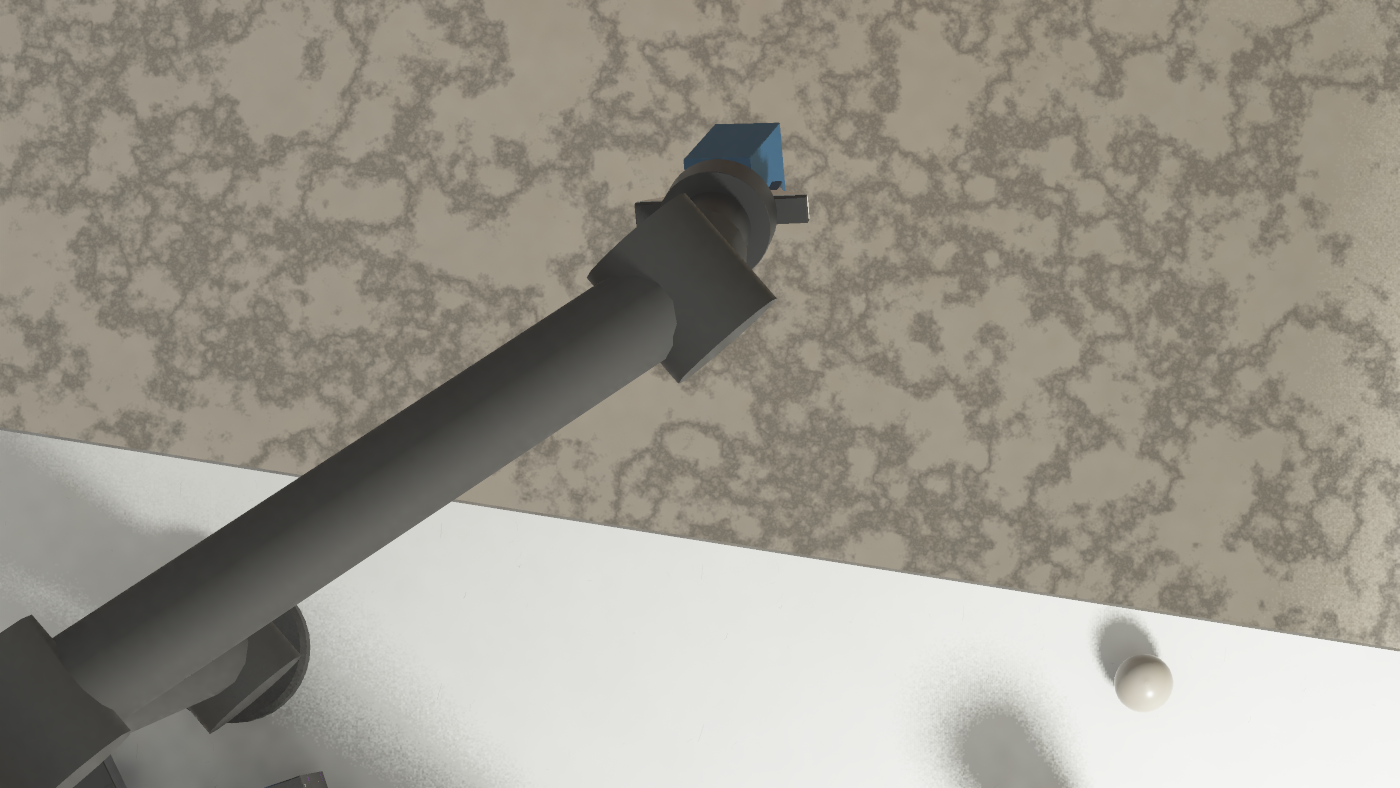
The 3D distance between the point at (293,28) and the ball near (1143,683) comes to 1.2 m.
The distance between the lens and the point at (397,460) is 2.5 m.
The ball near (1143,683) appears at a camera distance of 2.9 m.
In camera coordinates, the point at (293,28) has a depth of 3.7 m.
